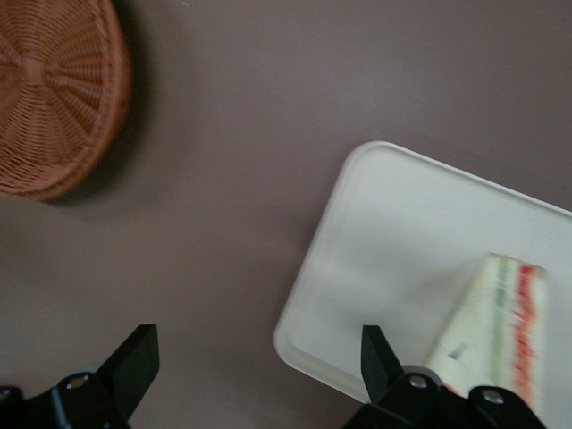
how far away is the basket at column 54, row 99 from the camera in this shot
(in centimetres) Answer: approximately 40.7 cm
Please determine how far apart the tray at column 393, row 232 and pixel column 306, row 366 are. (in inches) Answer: approximately 7.3 in
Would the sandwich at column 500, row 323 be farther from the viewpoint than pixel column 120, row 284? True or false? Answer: false
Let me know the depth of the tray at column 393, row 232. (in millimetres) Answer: approximately 348 mm
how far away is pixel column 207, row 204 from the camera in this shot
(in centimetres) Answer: approximately 39.4 cm
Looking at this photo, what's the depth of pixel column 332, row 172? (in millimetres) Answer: approximately 353 mm
